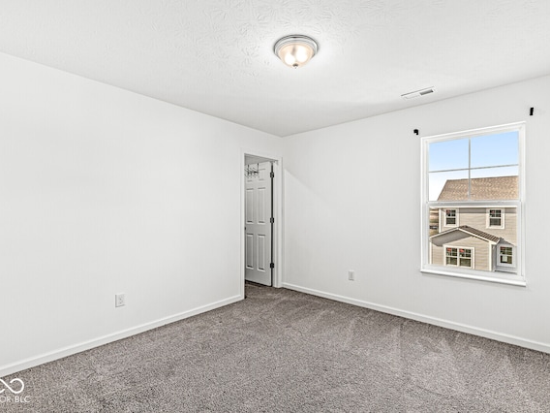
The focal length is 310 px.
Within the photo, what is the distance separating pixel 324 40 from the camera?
2.16 metres

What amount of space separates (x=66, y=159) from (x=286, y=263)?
3209mm

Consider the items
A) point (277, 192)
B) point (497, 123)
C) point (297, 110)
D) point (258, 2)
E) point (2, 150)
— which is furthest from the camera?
point (277, 192)

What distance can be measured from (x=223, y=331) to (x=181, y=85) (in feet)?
8.07

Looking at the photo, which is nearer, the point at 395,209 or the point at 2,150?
the point at 2,150

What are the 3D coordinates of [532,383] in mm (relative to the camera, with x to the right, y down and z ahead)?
(1865, 1281, 2205)

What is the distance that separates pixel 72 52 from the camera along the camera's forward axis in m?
2.38

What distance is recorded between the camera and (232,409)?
6.45 ft

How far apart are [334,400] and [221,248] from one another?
7.79 ft

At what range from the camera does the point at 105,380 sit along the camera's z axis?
231cm

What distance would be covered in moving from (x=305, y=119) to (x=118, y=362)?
129 inches

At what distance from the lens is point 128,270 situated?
123 inches

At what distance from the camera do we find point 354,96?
3.22 meters

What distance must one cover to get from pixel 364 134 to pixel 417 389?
2.84 m

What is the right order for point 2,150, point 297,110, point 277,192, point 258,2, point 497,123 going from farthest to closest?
point 277,192 > point 297,110 > point 497,123 > point 2,150 > point 258,2

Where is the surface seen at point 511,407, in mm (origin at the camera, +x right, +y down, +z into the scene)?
(1513, 1283, 1946)

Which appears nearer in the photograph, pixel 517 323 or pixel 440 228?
pixel 517 323

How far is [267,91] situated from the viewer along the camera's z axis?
3.10 meters

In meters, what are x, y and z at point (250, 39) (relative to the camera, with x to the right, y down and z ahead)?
(-0.17, -1.16, 2.15)

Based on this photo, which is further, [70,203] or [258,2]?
[70,203]

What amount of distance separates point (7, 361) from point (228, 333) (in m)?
1.72

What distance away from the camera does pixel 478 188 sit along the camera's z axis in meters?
3.13

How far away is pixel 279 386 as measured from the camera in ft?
7.26
